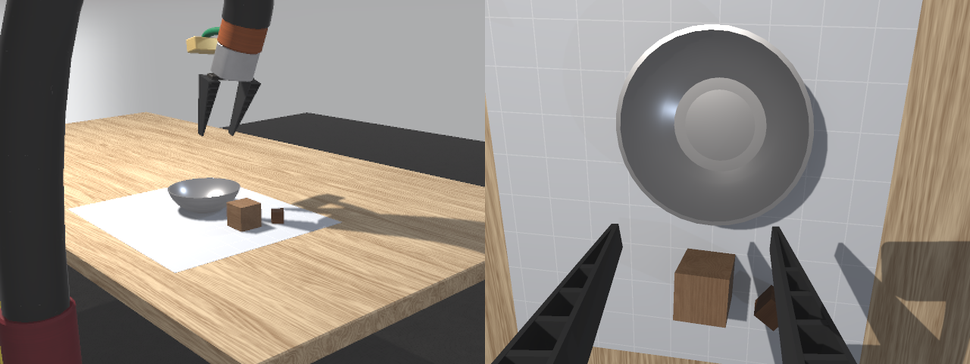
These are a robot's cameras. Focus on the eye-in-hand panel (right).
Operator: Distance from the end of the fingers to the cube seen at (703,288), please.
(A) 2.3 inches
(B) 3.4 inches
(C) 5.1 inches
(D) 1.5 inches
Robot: (C) 5.1 inches
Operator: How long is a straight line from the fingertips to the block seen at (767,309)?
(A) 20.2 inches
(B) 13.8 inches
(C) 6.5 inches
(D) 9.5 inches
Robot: (C) 6.5 inches
